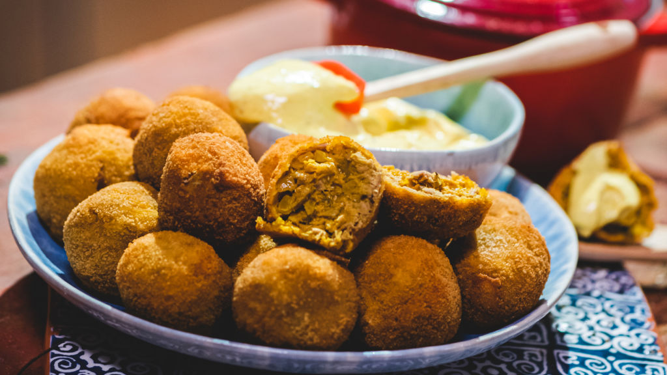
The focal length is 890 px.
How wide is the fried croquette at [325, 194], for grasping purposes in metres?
0.054 m

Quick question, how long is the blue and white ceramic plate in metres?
0.197 m

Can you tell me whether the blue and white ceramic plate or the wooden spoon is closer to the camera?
the blue and white ceramic plate

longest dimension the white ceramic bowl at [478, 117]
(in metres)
0.155 m

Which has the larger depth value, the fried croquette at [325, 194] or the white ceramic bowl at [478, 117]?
the white ceramic bowl

